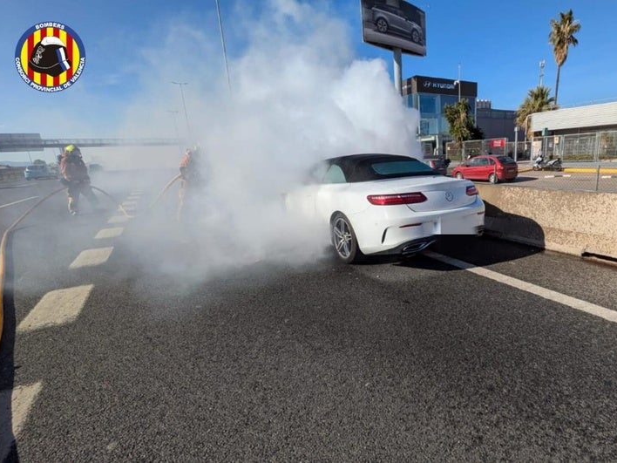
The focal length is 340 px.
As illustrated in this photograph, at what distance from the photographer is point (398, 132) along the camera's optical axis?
33.4ft

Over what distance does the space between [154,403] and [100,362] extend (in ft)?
2.47

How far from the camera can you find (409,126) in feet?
34.3

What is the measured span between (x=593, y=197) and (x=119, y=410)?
5.07 metres

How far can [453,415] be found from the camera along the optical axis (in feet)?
5.79

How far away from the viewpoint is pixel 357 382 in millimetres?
2069

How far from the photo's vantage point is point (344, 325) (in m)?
2.74

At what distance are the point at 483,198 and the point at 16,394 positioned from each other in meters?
5.84

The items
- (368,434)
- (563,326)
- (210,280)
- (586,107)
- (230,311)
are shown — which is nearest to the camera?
(368,434)

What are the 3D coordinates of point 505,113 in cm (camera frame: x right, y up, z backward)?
(3672, 2184, -6206)

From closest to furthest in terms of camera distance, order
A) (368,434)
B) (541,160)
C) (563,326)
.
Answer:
(368,434)
(563,326)
(541,160)

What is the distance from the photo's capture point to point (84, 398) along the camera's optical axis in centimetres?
210

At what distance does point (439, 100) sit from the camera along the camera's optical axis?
174 ft

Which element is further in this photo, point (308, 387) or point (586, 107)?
point (586, 107)

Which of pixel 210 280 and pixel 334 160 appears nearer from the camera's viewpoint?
pixel 210 280

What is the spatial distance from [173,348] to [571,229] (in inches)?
179

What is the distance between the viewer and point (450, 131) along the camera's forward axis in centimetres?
4168

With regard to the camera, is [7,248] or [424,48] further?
[424,48]

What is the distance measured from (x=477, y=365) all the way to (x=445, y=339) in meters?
0.32

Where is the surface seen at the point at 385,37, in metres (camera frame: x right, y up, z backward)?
(3.65, 9.12, -15.84)

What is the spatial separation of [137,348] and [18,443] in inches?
34.9

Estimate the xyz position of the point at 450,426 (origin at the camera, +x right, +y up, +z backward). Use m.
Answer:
(0.72, -0.99, -1.70)

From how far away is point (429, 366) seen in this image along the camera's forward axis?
216 cm
